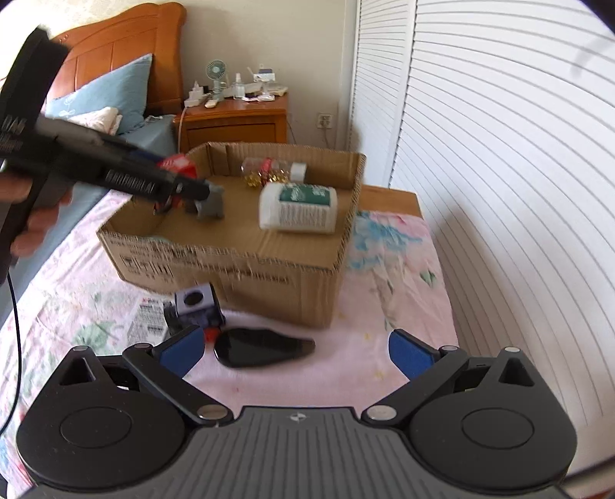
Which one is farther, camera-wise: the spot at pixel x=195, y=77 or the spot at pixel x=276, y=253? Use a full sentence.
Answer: Of the spot at pixel x=195, y=77 and the spot at pixel x=276, y=253, the one sitting further away is the spot at pixel x=195, y=77.
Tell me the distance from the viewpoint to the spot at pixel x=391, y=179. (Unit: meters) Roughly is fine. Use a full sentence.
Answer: Relative to the camera, the spot at pixel x=391, y=179 sits at a depth of 0.78 m.
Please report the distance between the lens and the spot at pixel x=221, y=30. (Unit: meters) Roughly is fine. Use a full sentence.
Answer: The spot at pixel x=221, y=30 sits 1.03 m from the camera.
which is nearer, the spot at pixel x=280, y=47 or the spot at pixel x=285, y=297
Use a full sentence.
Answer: Out of the spot at pixel x=280, y=47 and the spot at pixel x=285, y=297, closest to the camera is the spot at pixel x=285, y=297.
